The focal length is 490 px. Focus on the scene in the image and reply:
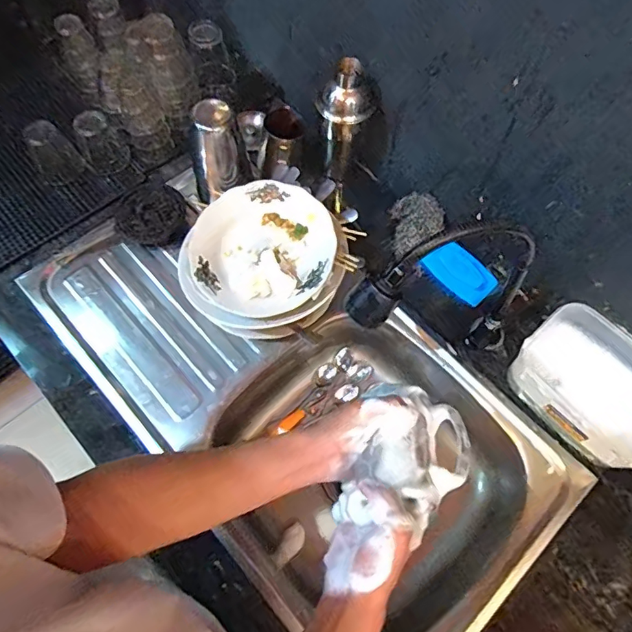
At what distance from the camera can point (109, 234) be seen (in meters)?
0.742

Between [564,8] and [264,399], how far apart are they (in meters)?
0.598

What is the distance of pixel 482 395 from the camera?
0.683m

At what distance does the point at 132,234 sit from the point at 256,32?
0.410 m

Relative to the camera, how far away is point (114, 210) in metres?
0.759

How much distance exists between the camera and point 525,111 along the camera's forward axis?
556 mm

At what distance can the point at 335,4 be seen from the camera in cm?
77.9

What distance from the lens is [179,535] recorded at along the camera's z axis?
0.438 m

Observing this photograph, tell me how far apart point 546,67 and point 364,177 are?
1.047 feet

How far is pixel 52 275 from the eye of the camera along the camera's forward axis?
2.316 feet

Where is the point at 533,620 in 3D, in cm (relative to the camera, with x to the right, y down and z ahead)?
(25.6, 35.7, 57.2)

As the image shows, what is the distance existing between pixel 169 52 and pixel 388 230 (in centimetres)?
40.7

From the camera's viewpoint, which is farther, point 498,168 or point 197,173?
point 197,173

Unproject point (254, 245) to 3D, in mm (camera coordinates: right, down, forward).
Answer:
(-81, -94, 643)

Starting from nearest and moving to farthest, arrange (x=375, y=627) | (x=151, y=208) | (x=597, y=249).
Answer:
(x=375, y=627)
(x=597, y=249)
(x=151, y=208)

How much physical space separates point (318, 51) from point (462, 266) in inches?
17.96

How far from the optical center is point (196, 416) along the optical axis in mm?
642

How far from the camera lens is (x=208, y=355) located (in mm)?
681

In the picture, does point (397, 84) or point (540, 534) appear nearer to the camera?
point (540, 534)

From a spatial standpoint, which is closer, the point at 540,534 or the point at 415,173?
the point at 540,534

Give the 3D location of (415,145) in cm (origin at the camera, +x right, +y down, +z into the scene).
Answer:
(14.5, -24.8, 71.0)

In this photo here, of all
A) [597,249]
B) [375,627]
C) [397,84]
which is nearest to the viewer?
[375,627]

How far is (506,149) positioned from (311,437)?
0.424 meters
